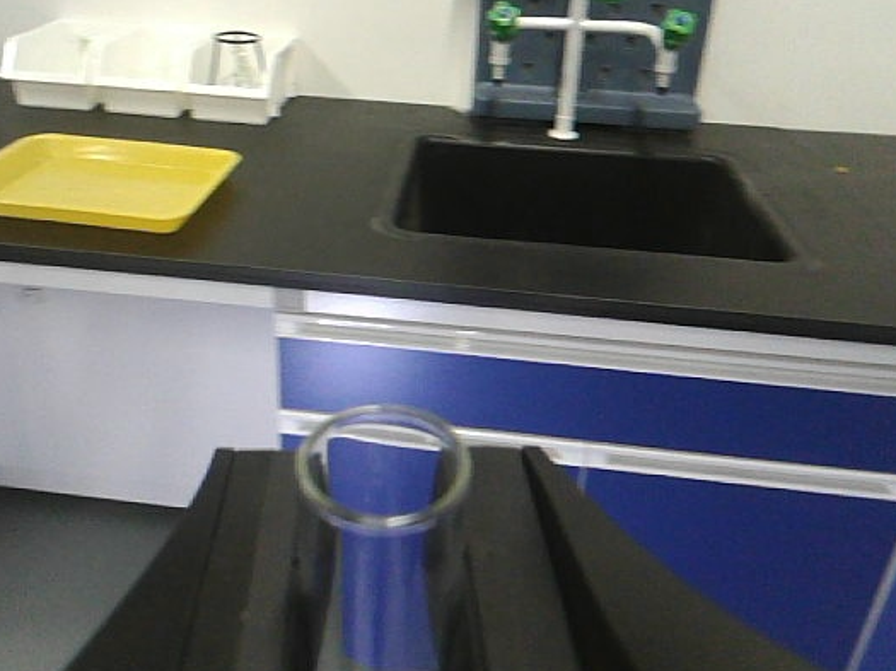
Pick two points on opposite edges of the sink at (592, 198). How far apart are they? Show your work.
Actual size ≈ 52.1 cm
Endpoints: (402, 184), (764, 211)
Size in pixels = √((764 - 402)² + (211 - 184)²) = 363 px
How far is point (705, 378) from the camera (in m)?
1.00
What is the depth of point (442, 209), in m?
1.48
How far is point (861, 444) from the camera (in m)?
1.02
